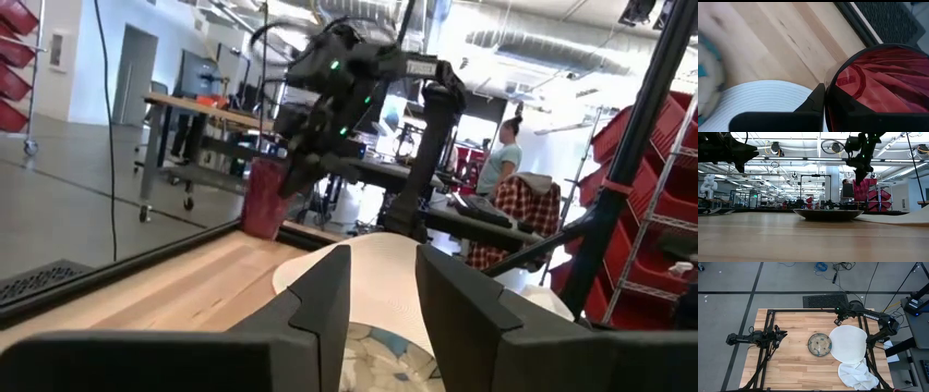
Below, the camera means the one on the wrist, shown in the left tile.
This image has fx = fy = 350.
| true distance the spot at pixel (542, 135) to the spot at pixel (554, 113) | 0.39 metres |
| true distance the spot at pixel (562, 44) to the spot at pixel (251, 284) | 4.77 metres |
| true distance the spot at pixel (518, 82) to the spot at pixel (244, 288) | 5.18 metres |
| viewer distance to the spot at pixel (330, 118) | 0.51 metres |
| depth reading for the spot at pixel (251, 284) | 0.55 metres |
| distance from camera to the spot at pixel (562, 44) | 4.06 metres |
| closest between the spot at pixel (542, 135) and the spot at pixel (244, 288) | the spot at pixel (244, 288) |
